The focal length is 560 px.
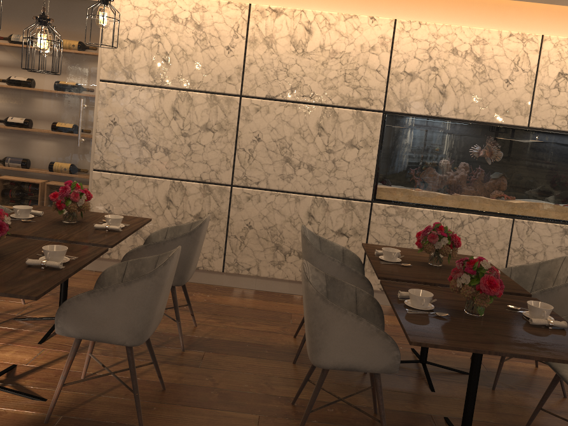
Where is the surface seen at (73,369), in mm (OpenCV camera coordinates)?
(-1219, 905, 3317)

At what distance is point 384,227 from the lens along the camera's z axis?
4.99 meters

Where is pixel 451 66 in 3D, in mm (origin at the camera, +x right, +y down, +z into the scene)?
(1427, -1250, 4740)

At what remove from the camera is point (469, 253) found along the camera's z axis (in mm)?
5008

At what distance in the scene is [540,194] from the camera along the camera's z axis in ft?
16.1

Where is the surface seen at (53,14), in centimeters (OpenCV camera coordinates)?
(-202, -173, 481)

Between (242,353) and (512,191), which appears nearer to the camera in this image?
(242,353)

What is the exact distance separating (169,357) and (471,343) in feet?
6.42

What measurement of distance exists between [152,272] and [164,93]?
2.59 metres

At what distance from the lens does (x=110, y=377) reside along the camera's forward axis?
3.27 m

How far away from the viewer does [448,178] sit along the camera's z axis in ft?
16.2

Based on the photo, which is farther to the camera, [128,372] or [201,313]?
[201,313]

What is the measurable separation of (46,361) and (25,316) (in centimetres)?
74

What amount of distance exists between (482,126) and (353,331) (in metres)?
2.90

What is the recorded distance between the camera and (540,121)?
4797 millimetres

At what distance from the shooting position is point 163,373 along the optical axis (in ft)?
11.1

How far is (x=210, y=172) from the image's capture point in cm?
495

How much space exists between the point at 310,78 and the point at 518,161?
1.95m

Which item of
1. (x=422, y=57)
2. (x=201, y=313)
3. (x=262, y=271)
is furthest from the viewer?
(x=262, y=271)

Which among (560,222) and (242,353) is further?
(560,222)

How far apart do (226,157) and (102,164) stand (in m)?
1.11

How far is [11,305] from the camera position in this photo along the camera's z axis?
4152mm

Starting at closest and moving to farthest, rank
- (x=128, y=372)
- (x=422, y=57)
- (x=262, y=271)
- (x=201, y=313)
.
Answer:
(x=128, y=372) < (x=201, y=313) < (x=422, y=57) < (x=262, y=271)
